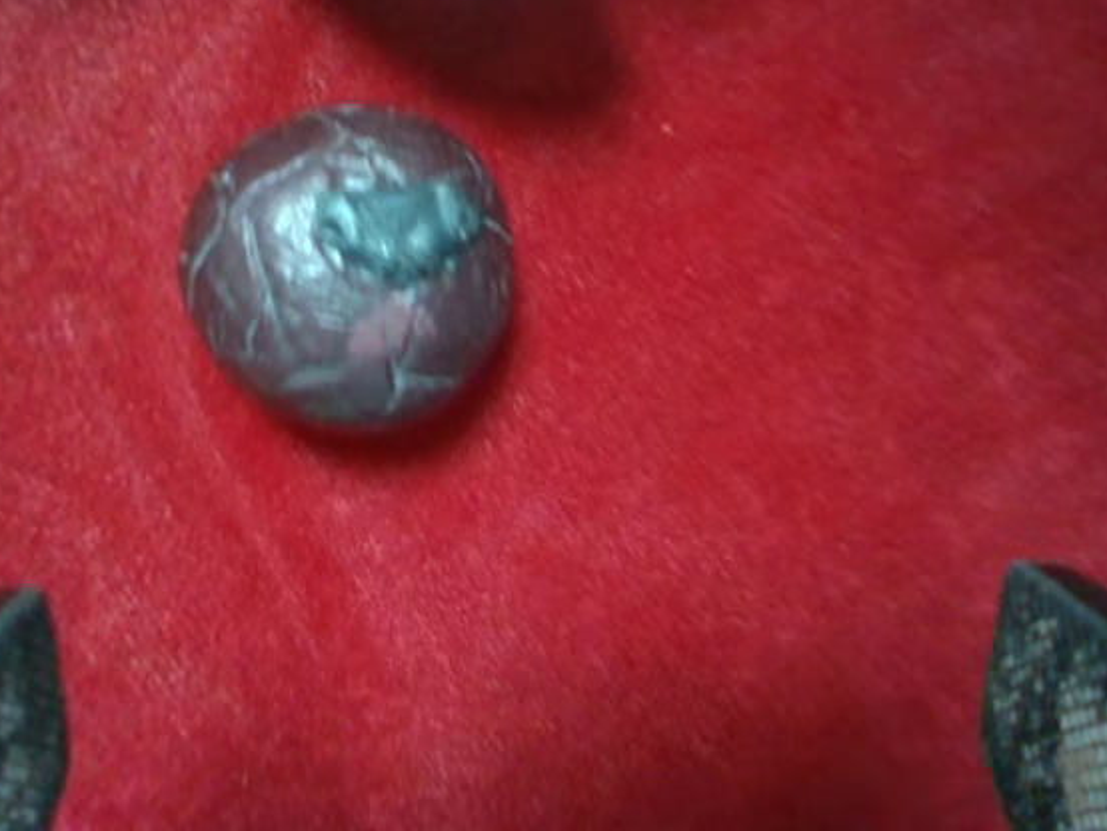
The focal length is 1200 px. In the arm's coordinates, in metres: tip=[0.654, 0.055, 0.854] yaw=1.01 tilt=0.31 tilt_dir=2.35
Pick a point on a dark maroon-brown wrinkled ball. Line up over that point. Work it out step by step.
Dark maroon-brown wrinkled ball: pixel (346, 260)
Spot straight below the gripper: (453, 444)
Offset right in the picture ≈ -0.020 m
Offset up in the picture ≈ 0.039 m
Picture right, in the arm's axes = (cos(yaw), sin(yaw)) = (cos(1.01), sin(1.01)) = (0.532, 0.847)
Picture up, in the arm's axes = (-sin(yaw), cos(yaw)) = (-0.847, 0.532)
Move = offset right × picture right + offset up × picture up = -0.020 × (0.532, 0.847) + 0.039 × (-0.847, 0.532) = (-0.044, 0.004) m
Goal = tip + move = (0.654, 0.055) + (-0.044, 0.004) = (0.610, 0.059) m
Distance to move = √((-0.044)² + 0.004²) = 0.044 m
Lined up before the move (within 0.02 m)? 0.044 ≥ 0.02, so no
